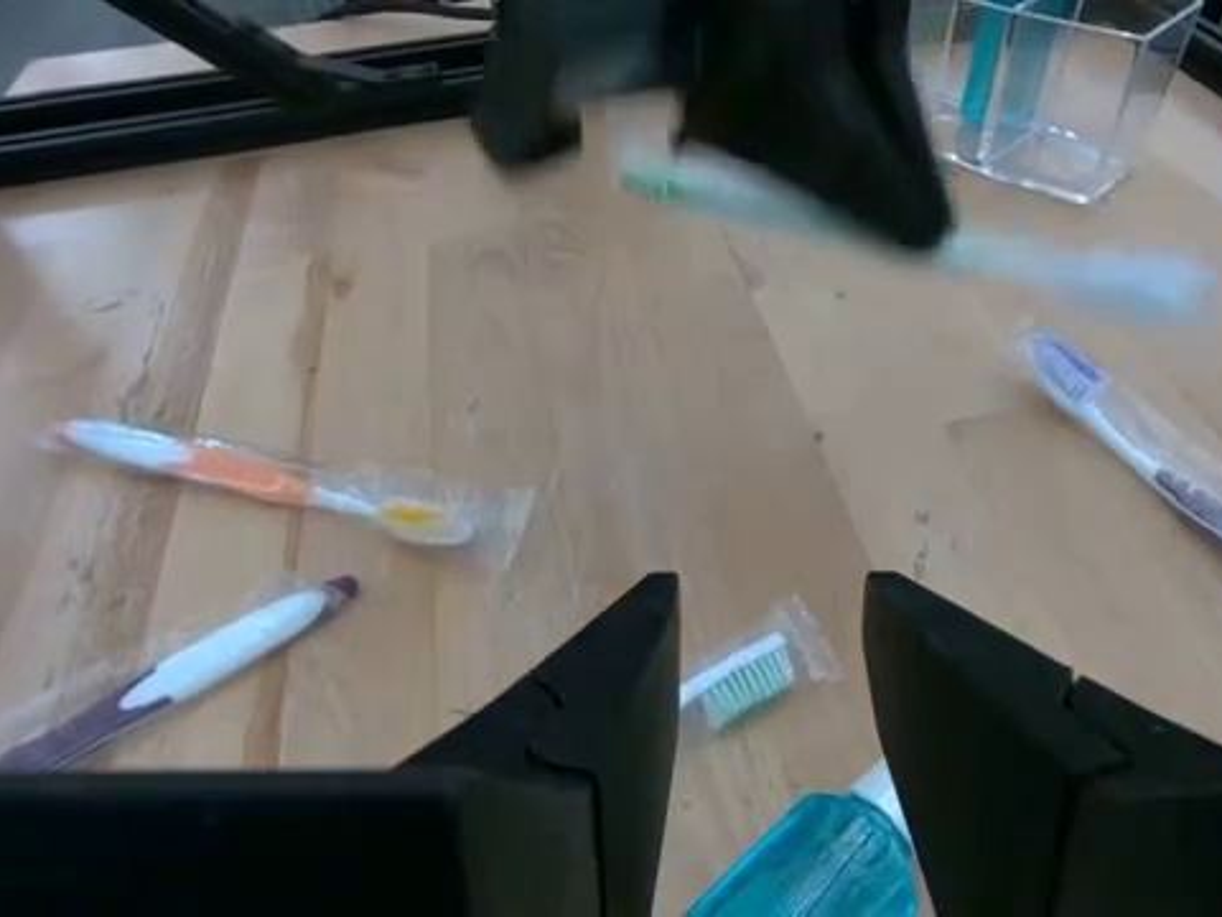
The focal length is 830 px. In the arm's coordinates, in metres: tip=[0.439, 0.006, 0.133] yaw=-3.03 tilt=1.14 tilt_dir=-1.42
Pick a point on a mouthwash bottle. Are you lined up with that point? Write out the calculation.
Mouthwash bottle: pixel (803, 867)
Going straight down, the gripper lands at: (782, 889)
Gap right in the picture ≈ 0.006 m
Gap up in the picture ≈ 0.004 m
Picture right, in the arm's axes = (cos(yaw), sin(yaw)) = (cos(-3.03), sin(-3.03)) = (-0.994, -0.111)
Picture up, in the arm's axes = (-sin(yaw), cos(yaw)) = (0.111, -0.994)
Move = gap right × picture right + gap up × picture up = 0.006 × (-0.994, -0.111) + 0.004 × (0.111, -0.994) = (-0.006, -0.005) m
Goal = tip + move = (0.439, 0.006) + (-0.006, -0.005) = (0.433, 0.001) m
Distance to move = √((-0.006)² + (-0.005)²) = 0.008 m
Lined up (within 0.02 m)? 0.008 < 0.02, so yes
